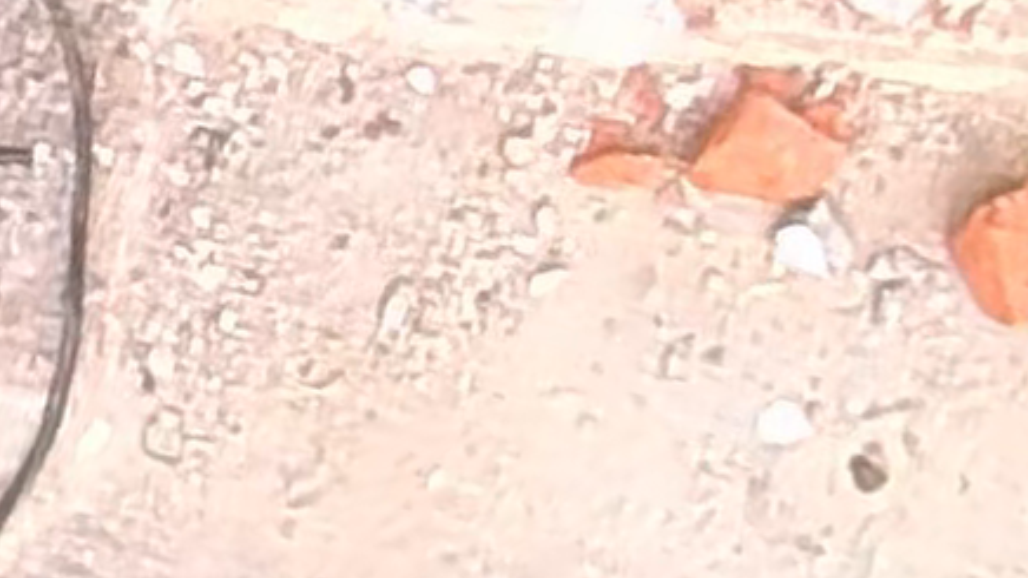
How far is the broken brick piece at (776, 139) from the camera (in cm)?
86.6
